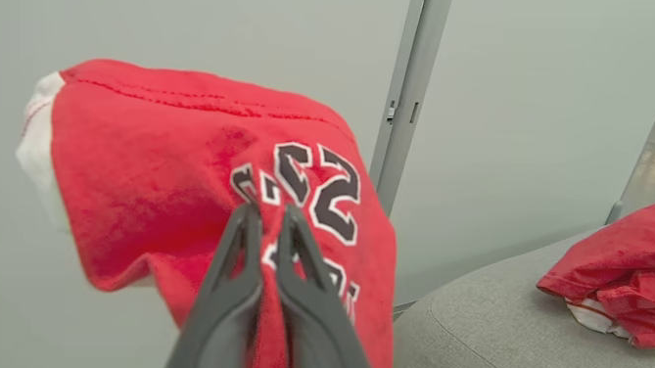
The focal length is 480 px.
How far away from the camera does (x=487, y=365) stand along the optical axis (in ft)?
1.58

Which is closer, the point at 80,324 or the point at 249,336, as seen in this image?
the point at 249,336

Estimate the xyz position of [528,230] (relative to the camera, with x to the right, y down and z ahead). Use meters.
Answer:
(0.458, 0.108, 1.176)

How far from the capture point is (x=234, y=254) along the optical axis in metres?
0.09

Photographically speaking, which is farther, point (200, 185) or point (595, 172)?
point (595, 172)

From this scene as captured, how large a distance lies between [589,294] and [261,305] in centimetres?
53.2

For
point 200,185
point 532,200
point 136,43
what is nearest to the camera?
point 200,185

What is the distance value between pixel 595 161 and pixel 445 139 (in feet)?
1.92

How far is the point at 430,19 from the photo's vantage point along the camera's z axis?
0.72m

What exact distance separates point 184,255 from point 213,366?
44 millimetres

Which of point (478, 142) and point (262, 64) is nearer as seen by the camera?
point (262, 64)

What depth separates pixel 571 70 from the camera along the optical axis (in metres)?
1.00

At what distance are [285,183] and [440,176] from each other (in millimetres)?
803

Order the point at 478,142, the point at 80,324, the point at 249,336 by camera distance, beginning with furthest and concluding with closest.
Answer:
the point at 478,142
the point at 80,324
the point at 249,336

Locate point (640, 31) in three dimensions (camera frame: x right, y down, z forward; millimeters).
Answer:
(662, -324, 1111)

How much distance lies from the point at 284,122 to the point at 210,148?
25mm

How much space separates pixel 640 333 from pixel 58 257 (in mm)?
590

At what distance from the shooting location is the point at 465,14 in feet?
2.48

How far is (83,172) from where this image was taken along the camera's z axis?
0.353ft

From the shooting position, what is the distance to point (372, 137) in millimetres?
745

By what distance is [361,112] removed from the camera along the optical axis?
709 mm

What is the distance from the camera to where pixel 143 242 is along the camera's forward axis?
10.6 cm

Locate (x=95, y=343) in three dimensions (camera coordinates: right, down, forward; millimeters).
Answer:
(-292, 203, 566)
